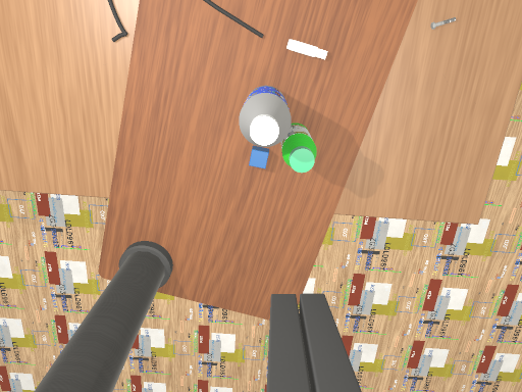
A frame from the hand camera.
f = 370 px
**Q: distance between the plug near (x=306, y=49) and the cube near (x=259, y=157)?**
Around 0.17 meters, point to point.

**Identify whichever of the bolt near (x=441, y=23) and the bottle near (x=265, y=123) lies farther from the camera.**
The bolt, by depth.

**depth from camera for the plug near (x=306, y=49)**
The plug near (x=306, y=49) sits about 0.52 meters away.

